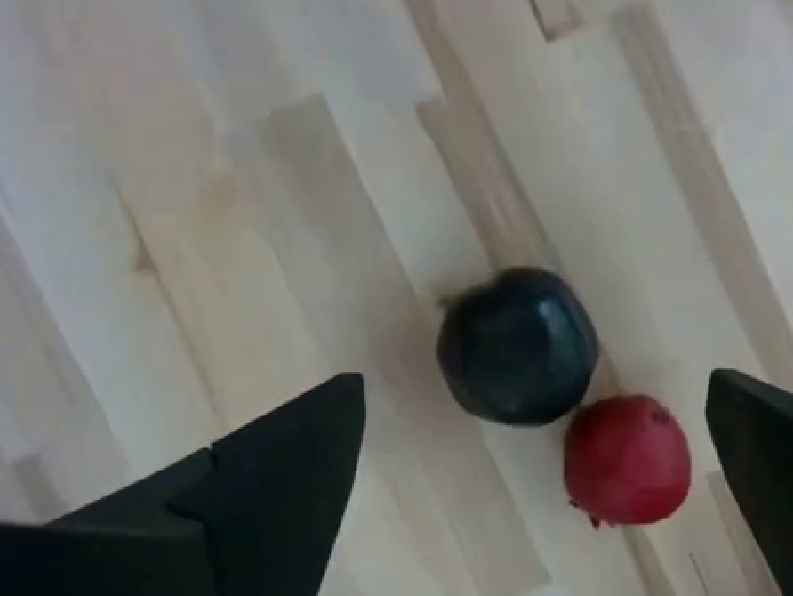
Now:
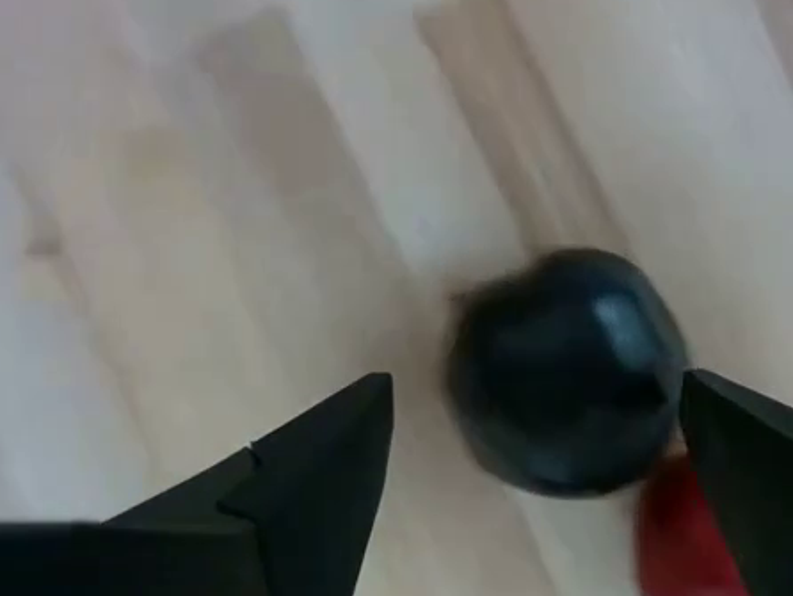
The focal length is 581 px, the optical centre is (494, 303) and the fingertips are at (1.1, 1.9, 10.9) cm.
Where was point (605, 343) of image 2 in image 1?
[543, 328]
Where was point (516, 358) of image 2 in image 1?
[484, 338]
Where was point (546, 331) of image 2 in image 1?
[504, 322]
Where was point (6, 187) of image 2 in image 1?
[116, 220]
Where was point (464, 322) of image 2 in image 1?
[448, 319]
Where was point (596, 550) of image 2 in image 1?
[537, 460]
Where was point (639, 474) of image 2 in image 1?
[565, 411]
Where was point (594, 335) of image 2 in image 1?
[535, 323]
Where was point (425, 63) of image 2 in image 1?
[424, 140]
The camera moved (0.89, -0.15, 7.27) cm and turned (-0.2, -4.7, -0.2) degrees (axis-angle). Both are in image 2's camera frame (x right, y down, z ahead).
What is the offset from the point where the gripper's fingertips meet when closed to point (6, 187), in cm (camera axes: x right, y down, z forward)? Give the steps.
Same point in image 1: (116, 220)
Lens distortion: small
Without the rotation = (116, 220) rotated by (0.2, 4.7, 0.2) degrees = (181, 221)
Shift in x = 181 - 6 = 175 px
Pixels from centre = 181 - 494 = -313 px
Depth = (focal length * move right - pixels from centre * move ahead) / shift = (581 * 0.89 - (-313) * 7.27) / 175 = (517.09 - (-2275.51)) / 175 = 2792.6 / 175 = 16.0 cm
Right of the camera: about -13.6 cm
Down from the camera: about -3.2 cm
Offset = (right, down, depth) - fingertips = (-13.6, -3.2, 16.0) - (1.1, 1.9, 10.9) = (-14.7, -5.1, 5.1) cm
If I closed now, would that point be between the fingertips? no
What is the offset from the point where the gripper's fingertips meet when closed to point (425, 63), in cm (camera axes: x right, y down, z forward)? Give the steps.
Same point in image 1: (424, 140)
Lens distortion: small
Without the rotation = (424, 140) rotated by (0.2, 4.7, 0.2) degrees = (473, 139)
Shift in y = 139 - 63 = 76 px
Pixels from centre = 139 - 303 = -164 px
Depth = (focal length * move down - pixels from centre * move ahead) / shift = (581 * (-0.15) - (-164) * 7.27) / 76 = (-87.15 - (-1192.28)) / 76 = 1105.13 / 76 = 14.5 cm
Right of the camera = (x - centre x) * depth / focal length = (425 - 494) * 14.5 / 581 = -1.7 cm
Down from the camera = (y - centre y) * depth / focal length = (63 - 303) * 14.5 / 581 = -6.0 cm
Offset = (right, down, depth) - fingertips = (-1.7, -6.0, 14.5) - (1.1, 1.9, 10.9) = (-2.8, -7.9, 3.6) cm
If I closed now, would that point be between the fingertips? no
